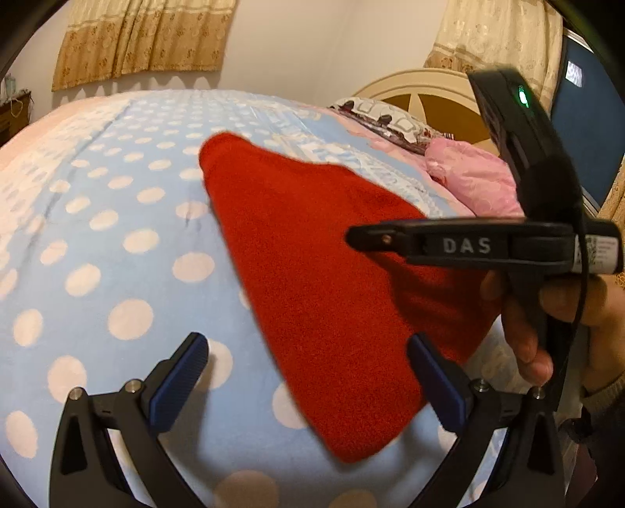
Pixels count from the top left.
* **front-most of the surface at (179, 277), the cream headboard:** the surface at (179, 277)
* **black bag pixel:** no black bag in this image
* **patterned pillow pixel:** (383, 117)
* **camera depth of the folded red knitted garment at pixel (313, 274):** 13.8 cm
